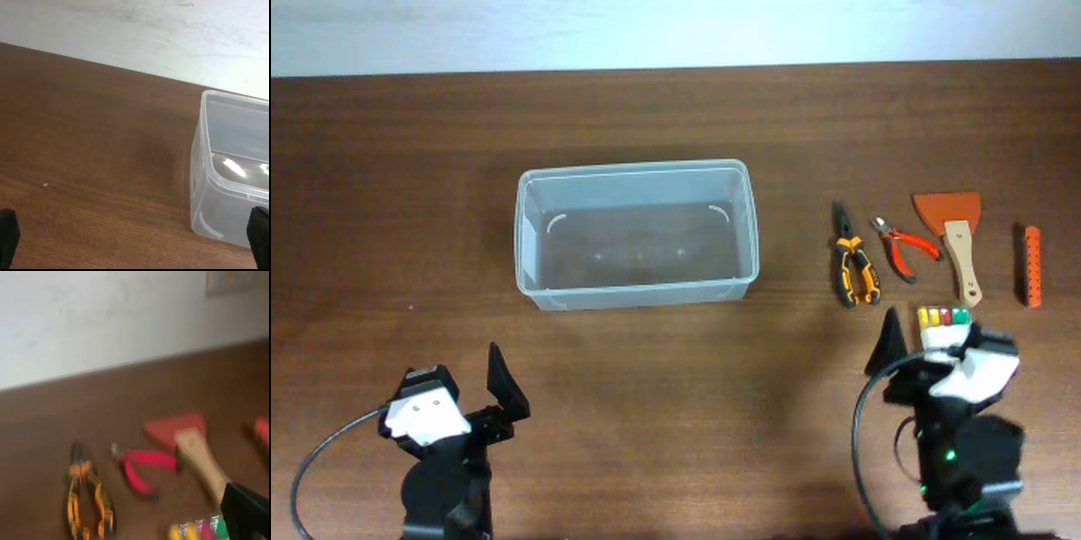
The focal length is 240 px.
The orange blade at (171, 429) is how far from the camera? [inches]
15.4 in
The spot at (148, 316) is how far from the camera? [inches]
22.8 in
The spot at (200, 331) is how far from the camera? [inches]
25.1 in
